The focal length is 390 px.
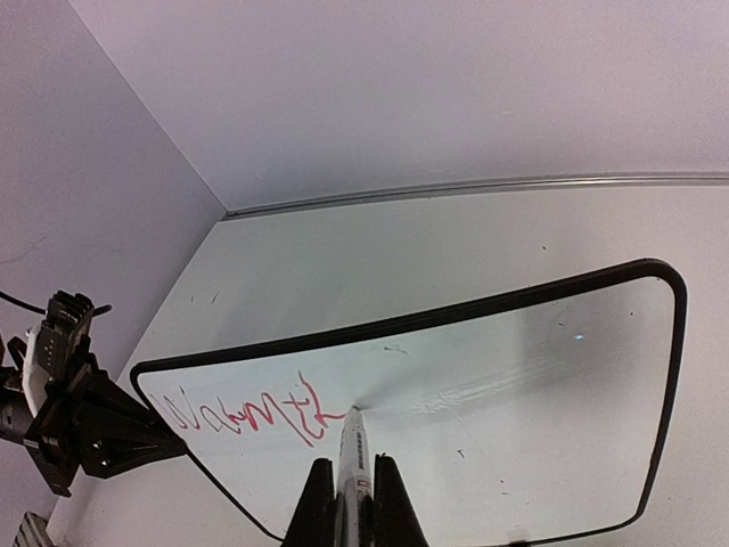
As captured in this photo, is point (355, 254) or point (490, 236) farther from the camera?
point (355, 254)

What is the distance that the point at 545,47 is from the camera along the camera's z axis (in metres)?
0.352

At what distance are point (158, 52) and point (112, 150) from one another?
0.199 meters

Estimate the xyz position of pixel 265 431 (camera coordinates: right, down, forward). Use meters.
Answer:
(-0.050, 0.087, 0.203)

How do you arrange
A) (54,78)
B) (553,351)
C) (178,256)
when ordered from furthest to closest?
1. (178,256)
2. (54,78)
3. (553,351)

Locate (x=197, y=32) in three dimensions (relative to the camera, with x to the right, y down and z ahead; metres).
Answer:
(-0.239, -0.364, 0.481)

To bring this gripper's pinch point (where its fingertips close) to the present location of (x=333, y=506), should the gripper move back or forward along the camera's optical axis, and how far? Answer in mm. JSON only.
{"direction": "back", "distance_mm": 18}

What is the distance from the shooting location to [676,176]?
1.224 ft

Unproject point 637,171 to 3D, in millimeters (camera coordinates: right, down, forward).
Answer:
(362, -133, 406)

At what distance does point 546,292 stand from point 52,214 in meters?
0.701

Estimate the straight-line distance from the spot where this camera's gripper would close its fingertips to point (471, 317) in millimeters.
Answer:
68

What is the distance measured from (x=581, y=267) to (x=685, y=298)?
0.270 metres

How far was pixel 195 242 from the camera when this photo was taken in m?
0.770

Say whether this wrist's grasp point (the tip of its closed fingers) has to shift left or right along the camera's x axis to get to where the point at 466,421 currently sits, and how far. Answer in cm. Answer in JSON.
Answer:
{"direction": "right", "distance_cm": 4.7}

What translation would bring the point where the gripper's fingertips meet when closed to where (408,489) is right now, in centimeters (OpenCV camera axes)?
(2.7, 7.2, 10.8)

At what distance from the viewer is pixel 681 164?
1.225ft

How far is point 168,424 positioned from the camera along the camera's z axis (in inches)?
9.13

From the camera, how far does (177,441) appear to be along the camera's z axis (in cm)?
23.5

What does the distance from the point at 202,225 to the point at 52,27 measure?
0.517 meters

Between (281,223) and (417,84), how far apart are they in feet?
1.090

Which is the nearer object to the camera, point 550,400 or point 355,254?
point 550,400

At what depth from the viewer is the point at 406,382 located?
0.525ft

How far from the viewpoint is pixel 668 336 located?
12.3 cm

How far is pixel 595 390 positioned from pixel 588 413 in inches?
0.58

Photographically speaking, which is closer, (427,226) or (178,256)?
(427,226)

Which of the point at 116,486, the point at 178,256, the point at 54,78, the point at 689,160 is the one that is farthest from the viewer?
the point at 178,256

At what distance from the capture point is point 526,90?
0.403 metres
